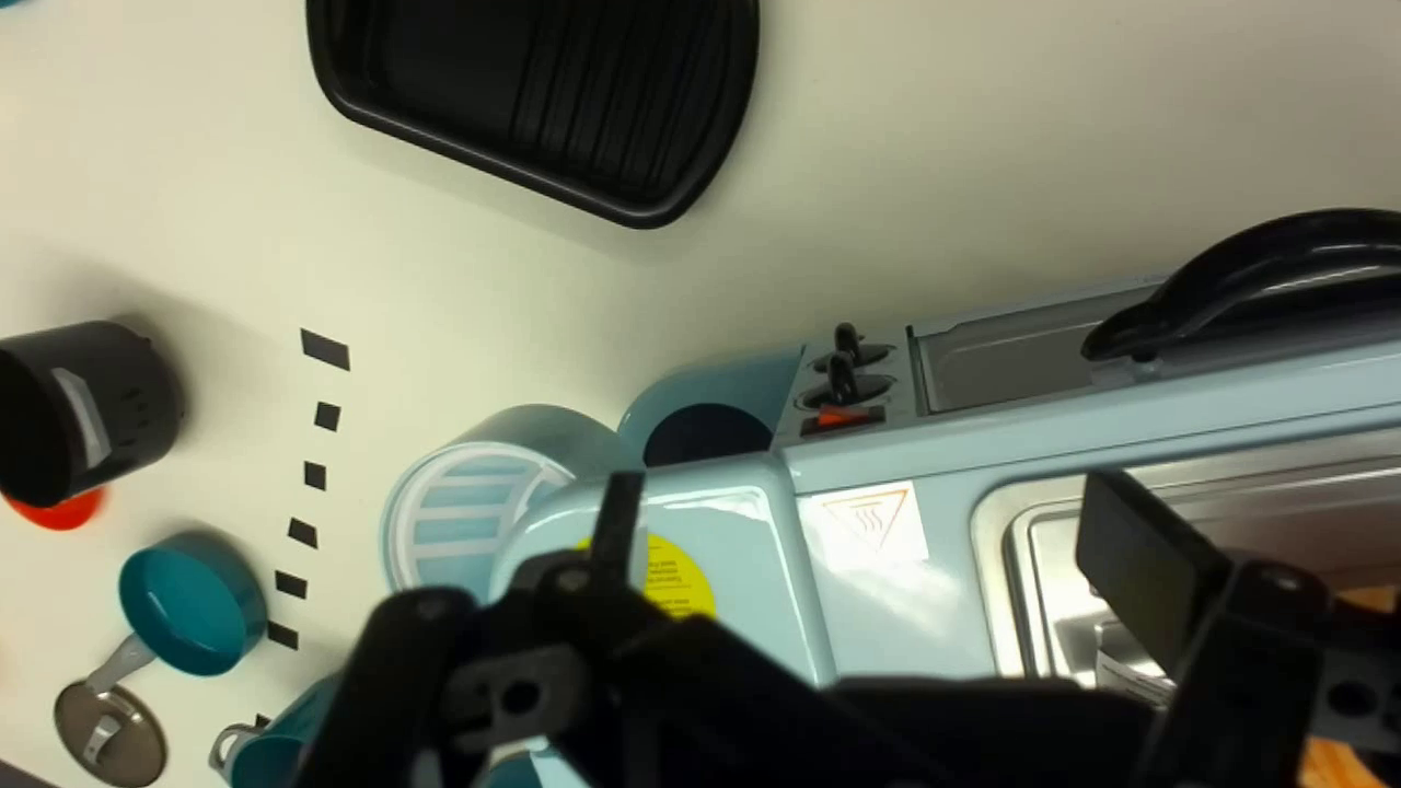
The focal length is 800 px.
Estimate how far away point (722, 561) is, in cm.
24.6
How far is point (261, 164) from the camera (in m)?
0.515
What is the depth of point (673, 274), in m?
0.481
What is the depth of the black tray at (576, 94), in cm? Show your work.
Physical size ≈ 23.4 cm
Edges: (344, 113), (742, 113)
Apparent size = 742 - 344 = 398 px
Depth = focal length · physical size / apparent size = 800 · 23.4 / 398 = 47.0 cm
